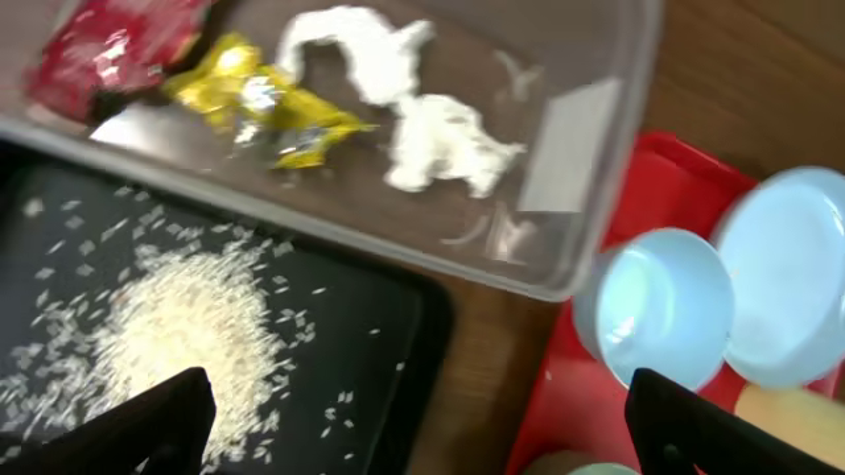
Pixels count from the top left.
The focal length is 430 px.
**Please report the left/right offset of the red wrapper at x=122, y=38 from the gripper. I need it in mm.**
156 left

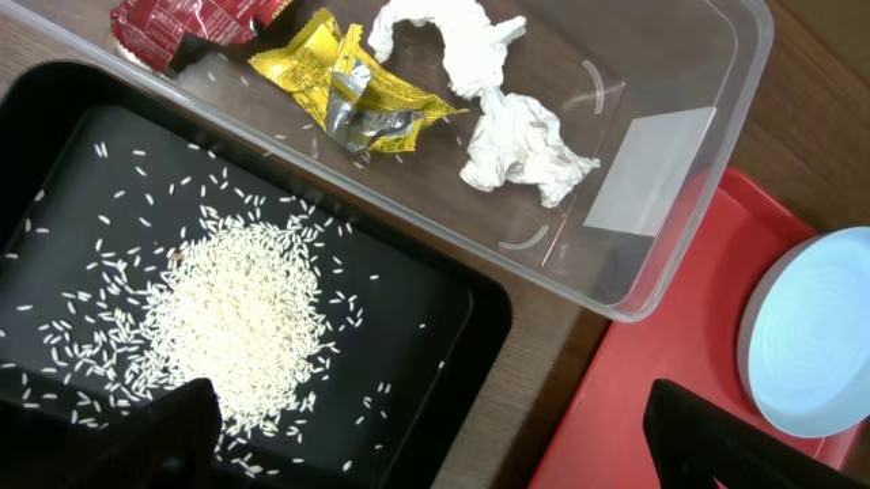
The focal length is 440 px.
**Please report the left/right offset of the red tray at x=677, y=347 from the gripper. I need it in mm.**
195 right

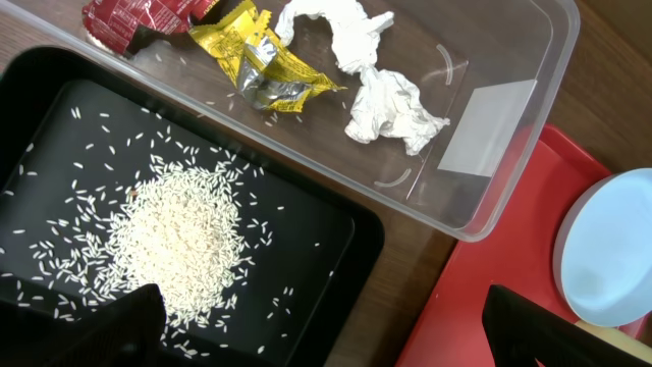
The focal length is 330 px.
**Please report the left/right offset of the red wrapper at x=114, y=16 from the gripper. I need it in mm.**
137 left

